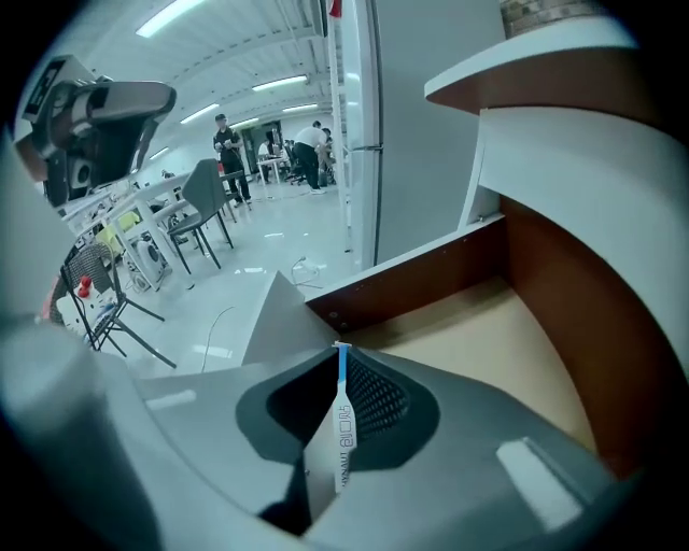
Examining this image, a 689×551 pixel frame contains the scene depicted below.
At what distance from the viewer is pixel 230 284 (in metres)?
0.99

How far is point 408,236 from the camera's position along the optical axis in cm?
59.9

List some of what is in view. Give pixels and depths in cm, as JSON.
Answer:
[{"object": "open drawer", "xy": [474, 322], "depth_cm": 16.8}]

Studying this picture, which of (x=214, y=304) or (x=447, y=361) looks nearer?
(x=447, y=361)

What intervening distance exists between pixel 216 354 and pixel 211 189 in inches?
43.48

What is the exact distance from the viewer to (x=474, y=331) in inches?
6.35

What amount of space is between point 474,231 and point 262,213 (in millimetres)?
2491

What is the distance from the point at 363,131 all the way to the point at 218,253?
161.1 centimetres

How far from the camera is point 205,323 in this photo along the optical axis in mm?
737

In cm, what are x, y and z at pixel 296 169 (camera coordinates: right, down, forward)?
(-134.8, -271.9, 395.3)

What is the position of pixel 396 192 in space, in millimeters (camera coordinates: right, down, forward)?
(165, -250, 490)

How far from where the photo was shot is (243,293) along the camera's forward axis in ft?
3.04

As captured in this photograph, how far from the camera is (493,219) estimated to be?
0.470 ft

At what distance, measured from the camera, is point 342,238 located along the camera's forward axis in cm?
142.0

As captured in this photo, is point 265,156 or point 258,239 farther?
point 265,156

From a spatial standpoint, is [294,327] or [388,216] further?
[388,216]

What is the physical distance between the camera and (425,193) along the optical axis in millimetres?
494

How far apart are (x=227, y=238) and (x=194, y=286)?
56.3cm
